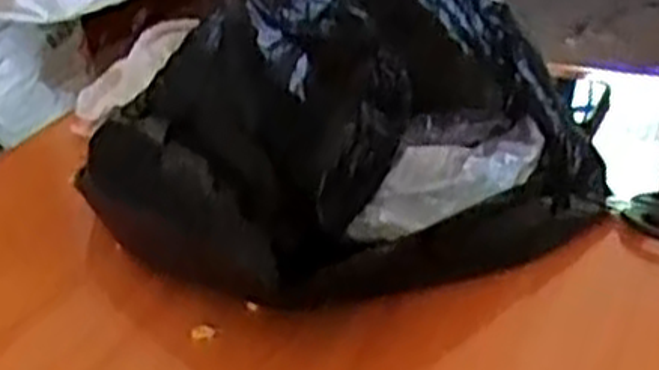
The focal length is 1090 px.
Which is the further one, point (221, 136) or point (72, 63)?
point (72, 63)

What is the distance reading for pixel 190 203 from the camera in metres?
0.593

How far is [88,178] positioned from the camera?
0.670 m

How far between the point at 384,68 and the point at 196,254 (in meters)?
0.147

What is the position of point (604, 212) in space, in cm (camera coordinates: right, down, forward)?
(16.4, 1.7, 64.7)

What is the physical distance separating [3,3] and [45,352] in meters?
1.630

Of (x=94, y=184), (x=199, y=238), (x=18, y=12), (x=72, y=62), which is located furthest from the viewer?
(x=72, y=62)

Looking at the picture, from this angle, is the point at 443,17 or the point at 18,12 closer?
the point at 443,17

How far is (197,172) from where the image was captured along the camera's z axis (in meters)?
0.614

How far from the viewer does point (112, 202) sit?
25.47 inches

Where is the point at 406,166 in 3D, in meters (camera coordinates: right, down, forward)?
(0.047, -0.011, 0.653)

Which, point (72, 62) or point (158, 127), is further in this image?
point (72, 62)

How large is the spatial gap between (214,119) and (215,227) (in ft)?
0.493

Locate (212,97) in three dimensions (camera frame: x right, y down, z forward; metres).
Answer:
(-0.076, -0.058, 0.708)

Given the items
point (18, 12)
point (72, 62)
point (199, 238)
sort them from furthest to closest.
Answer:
point (72, 62) > point (18, 12) > point (199, 238)

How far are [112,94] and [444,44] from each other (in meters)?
0.259

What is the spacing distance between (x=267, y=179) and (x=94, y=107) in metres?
0.215

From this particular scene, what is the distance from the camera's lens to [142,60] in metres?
0.805

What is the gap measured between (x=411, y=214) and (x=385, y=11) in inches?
6.13

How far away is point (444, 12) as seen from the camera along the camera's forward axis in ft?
2.354

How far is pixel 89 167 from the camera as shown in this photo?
2.213 ft

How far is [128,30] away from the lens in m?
2.831

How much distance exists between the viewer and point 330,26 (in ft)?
2.030
